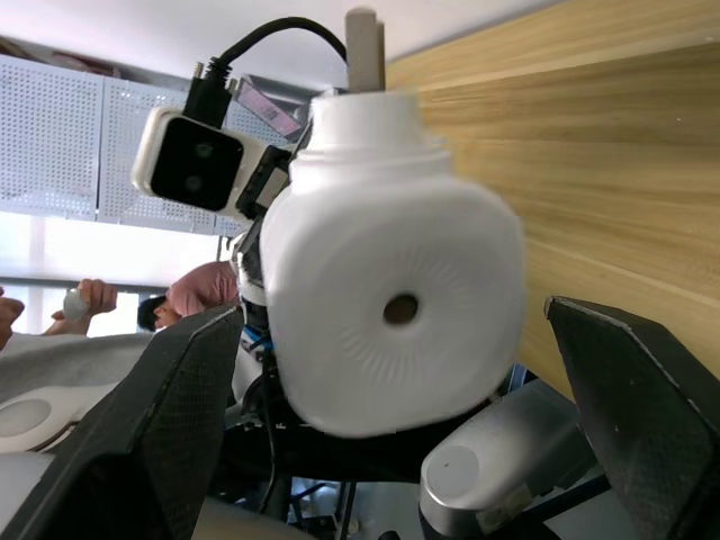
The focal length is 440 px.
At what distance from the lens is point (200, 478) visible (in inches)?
3.05

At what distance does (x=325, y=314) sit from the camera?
0.298ft

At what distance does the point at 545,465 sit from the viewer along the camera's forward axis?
0.422 meters

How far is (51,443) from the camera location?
30.9 centimetres

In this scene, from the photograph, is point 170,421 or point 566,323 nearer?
point 170,421

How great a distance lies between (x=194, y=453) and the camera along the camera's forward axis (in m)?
0.074

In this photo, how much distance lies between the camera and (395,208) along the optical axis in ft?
0.269

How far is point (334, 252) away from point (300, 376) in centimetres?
3.1

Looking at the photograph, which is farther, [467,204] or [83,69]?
[83,69]

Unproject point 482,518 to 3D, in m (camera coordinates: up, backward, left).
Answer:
(-0.228, -0.406, -0.113)

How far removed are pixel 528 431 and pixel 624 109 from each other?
309 millimetres

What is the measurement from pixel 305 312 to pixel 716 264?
0.244 metres

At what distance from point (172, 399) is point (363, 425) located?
0.049 metres

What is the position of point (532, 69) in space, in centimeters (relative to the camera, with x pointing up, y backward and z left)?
(17.7, -37.5, -14.9)

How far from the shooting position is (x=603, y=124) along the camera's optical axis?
0.994ft

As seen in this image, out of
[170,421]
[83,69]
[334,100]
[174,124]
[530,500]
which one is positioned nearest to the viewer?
[170,421]

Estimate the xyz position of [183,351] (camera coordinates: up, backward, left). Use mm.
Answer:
(-13, -73, 30)

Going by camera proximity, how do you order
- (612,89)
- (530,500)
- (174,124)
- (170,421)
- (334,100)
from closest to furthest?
(170,421), (334,100), (174,124), (612,89), (530,500)

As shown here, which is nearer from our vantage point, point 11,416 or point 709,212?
point 709,212

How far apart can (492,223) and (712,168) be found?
0.226 m

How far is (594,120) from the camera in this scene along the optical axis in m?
0.310

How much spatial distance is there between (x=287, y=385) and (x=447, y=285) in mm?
42

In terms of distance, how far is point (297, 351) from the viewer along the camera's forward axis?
0.311 feet
